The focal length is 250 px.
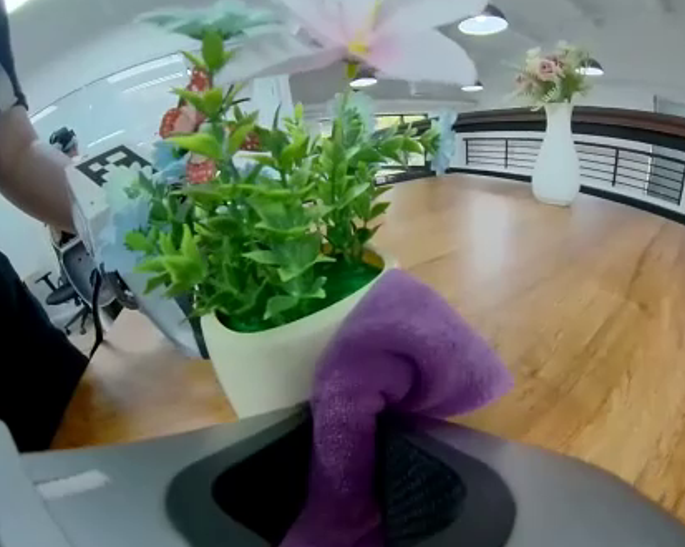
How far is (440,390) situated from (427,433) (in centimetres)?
2.5

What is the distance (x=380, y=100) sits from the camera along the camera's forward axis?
4405 millimetres

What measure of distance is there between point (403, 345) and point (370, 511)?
0.078m

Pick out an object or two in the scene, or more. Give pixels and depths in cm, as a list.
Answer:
- pot [267, 355]: 9.2 cm
- purple cloth [383, 365]: 9.6 cm

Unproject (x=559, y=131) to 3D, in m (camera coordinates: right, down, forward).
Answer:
(0.416, -0.279, 0.355)

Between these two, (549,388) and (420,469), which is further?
(549,388)

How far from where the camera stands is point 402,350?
0.318 feet

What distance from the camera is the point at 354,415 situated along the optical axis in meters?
0.089

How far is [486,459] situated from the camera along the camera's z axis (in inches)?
2.11

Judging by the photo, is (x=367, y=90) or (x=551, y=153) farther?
(x=367, y=90)

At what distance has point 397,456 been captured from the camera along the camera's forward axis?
0.076 meters

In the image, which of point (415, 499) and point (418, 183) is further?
point (418, 183)

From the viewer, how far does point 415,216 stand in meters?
0.460

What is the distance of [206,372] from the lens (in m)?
0.186

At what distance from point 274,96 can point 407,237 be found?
10.072 feet

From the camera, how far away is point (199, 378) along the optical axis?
180mm

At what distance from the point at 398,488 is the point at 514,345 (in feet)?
0.443

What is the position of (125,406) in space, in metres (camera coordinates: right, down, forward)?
(-0.183, 0.110, 0.155)
